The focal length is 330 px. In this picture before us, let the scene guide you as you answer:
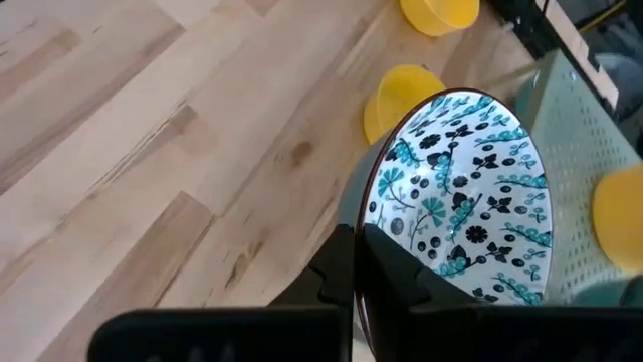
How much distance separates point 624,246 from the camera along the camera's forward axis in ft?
0.916

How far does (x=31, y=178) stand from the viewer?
0.237 m

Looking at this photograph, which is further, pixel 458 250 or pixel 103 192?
pixel 103 192

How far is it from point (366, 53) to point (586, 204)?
283 millimetres

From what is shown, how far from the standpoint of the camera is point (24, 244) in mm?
230

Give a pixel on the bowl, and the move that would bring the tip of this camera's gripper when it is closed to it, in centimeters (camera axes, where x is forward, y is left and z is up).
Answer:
[464, 197], offset (6.3, -6.3, 1.0)

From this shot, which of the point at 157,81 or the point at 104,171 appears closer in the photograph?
the point at 104,171

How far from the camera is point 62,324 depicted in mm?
233

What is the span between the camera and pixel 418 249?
0.167m

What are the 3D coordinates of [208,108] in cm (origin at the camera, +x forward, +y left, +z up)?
(30.5, 11.1, 6.9)

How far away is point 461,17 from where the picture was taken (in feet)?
1.474

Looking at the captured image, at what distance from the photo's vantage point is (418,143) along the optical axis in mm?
154

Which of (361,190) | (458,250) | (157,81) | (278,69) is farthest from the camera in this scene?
(278,69)

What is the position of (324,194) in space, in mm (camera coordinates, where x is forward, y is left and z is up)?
(347, 3, -14)

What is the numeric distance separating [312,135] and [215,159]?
0.106m

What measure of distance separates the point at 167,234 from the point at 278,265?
0.103m

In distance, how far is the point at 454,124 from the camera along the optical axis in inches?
5.85

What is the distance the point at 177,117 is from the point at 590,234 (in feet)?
1.261
